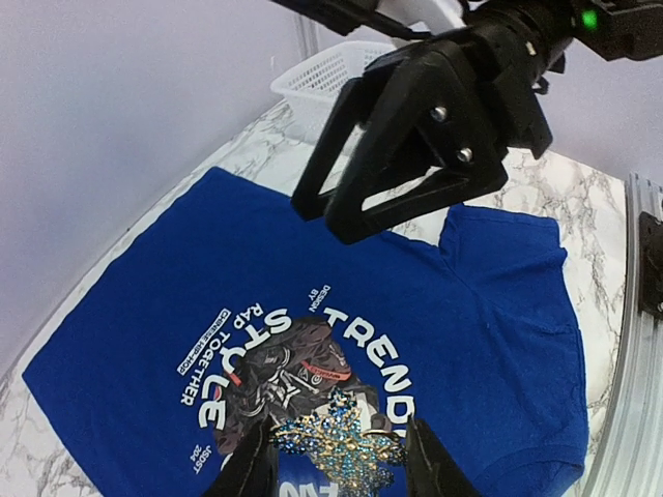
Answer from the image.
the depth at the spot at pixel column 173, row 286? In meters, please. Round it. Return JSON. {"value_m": 0.42}
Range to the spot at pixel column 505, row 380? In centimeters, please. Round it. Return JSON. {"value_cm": 31}
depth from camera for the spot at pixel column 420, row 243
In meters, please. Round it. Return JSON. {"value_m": 0.42}
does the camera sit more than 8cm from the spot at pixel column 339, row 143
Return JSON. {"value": true}
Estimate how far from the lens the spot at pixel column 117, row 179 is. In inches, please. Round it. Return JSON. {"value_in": 19}
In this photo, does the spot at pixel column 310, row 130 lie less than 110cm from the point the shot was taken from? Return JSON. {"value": true}
